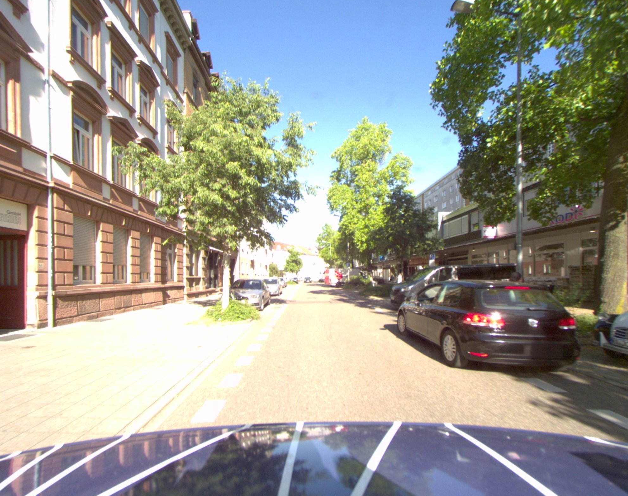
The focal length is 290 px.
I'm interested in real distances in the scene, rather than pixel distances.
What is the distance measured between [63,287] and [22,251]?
1.39m

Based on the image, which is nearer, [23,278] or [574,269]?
[23,278]

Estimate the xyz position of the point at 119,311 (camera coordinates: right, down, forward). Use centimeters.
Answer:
(-767, 251, 1077)

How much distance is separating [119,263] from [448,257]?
27917 mm

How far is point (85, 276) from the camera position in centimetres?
977

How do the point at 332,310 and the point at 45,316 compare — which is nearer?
the point at 45,316

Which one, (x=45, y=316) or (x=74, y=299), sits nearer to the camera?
(x=45, y=316)

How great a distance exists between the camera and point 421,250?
67.4 feet

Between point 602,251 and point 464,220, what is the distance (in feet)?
64.2

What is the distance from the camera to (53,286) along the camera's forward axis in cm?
796

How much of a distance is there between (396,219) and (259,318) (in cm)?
1492

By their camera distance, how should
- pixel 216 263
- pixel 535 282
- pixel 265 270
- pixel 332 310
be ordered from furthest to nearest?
1. pixel 265 270
2. pixel 216 263
3. pixel 535 282
4. pixel 332 310

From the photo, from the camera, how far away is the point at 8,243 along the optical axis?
7.52 meters

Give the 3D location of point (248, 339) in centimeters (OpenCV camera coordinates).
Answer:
(-181, 247, 751)

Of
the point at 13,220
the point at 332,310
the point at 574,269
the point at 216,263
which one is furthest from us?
the point at 216,263

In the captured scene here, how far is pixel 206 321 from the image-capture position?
9.77 m

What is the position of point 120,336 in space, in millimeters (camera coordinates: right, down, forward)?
(-5278, 2392, 7368)

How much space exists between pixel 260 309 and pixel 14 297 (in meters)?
7.70

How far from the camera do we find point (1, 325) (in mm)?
7276

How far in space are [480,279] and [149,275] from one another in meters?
15.0

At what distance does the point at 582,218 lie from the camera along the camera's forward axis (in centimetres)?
1298

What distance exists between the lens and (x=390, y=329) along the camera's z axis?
8.68m

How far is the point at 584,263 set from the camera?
15.0 metres
